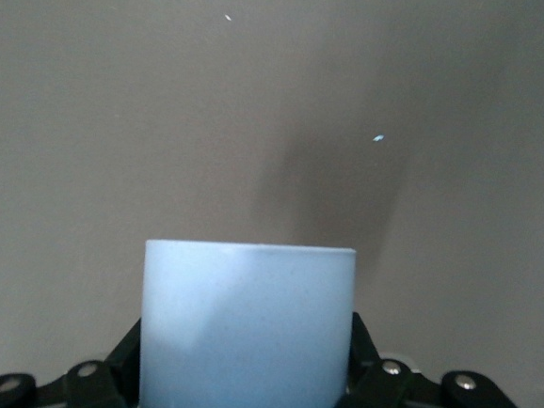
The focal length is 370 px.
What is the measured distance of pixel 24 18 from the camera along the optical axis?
0.269m

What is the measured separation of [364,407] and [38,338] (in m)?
0.293

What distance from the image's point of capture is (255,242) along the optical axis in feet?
0.957

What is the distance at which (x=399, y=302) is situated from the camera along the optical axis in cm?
30.3

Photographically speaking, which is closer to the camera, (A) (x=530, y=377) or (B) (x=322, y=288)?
(B) (x=322, y=288)

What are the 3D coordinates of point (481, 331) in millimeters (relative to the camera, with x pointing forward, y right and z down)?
(310, 178, 109)

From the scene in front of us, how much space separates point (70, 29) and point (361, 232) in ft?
0.906

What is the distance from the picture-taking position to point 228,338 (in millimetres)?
100

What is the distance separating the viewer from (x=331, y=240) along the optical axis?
0.972 ft

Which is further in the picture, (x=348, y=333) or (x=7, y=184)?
(x=7, y=184)

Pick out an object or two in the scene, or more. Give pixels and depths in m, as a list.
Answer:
- cup [248, 337]: 0.099 m

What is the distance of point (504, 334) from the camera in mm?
311

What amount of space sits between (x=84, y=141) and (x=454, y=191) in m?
0.298

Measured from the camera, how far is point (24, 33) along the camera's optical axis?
0.884ft

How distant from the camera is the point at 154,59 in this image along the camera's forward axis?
0.910ft

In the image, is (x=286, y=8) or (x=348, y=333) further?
(x=286, y=8)

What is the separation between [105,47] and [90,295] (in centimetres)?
19.4

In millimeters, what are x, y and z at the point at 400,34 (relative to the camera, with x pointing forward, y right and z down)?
(288, 102, -135)
